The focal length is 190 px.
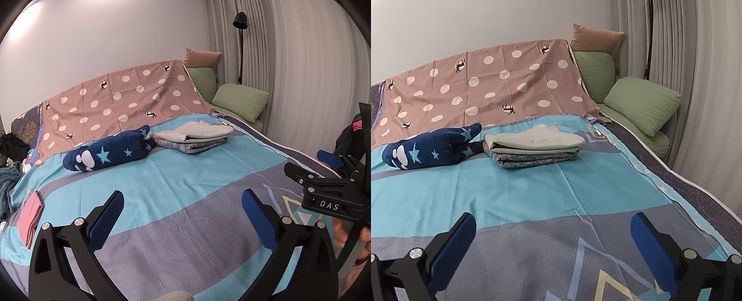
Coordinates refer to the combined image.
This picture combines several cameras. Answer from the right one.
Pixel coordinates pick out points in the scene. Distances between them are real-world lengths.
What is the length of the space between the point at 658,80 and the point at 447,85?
137.2cm

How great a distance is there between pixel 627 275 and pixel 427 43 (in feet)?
5.411

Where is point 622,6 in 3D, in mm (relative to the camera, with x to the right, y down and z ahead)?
(532, -1162, 1133)

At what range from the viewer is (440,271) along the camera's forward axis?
0.059 meters

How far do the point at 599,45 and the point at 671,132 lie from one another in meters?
0.836

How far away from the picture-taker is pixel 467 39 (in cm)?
111.3

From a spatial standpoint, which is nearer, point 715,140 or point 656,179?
point 656,179

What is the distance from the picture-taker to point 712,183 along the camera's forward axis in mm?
805

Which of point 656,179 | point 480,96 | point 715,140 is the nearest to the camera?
point 656,179

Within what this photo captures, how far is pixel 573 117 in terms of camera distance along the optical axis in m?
0.834

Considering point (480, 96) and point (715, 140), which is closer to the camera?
point (715, 140)

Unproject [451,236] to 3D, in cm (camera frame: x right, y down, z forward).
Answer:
(-5.2, 4.3, 7.8)

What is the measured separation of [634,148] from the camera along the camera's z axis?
2.252 feet

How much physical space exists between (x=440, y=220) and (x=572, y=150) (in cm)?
34.0

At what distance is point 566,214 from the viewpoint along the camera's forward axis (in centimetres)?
31.4

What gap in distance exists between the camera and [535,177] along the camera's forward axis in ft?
1.322

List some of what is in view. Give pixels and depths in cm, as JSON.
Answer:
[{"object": "folded beige garment", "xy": [533, 141], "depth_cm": 46.7}, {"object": "folded floral garment", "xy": [533, 159], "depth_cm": 43.4}]

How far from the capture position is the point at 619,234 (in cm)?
28.3
